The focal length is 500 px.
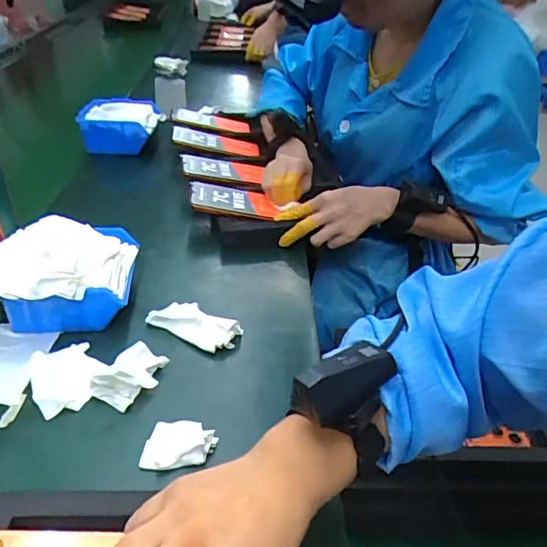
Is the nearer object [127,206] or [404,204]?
[404,204]

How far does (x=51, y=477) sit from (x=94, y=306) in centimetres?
17.3

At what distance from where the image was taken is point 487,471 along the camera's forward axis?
0.59 m

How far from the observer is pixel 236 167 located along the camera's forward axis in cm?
83.8

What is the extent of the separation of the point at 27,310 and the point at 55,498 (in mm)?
219

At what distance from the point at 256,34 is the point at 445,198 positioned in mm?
918

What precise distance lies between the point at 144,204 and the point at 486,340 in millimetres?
629

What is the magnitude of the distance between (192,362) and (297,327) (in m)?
0.13

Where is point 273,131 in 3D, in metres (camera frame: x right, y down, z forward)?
(-0.001, -0.245, 0.870)

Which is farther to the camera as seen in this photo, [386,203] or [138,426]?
[386,203]

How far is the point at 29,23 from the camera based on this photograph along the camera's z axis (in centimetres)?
150.6

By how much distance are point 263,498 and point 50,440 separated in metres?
0.23

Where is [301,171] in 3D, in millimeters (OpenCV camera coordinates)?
(42, -155, 765)

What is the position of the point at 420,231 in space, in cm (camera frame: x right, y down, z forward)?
(21.7, -6.2, 74.1)

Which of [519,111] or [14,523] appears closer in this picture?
[14,523]

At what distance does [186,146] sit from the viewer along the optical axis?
832 mm

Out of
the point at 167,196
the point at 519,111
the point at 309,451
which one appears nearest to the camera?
the point at 309,451

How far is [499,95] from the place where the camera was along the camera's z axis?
654 mm

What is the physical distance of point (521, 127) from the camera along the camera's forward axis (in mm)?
695

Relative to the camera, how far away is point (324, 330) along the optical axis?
91.5 centimetres

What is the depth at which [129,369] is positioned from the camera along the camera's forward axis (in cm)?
49.2

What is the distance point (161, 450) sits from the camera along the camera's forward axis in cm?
42.8

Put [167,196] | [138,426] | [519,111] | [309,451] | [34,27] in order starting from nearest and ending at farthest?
[309,451] → [138,426] → [519,111] → [167,196] → [34,27]
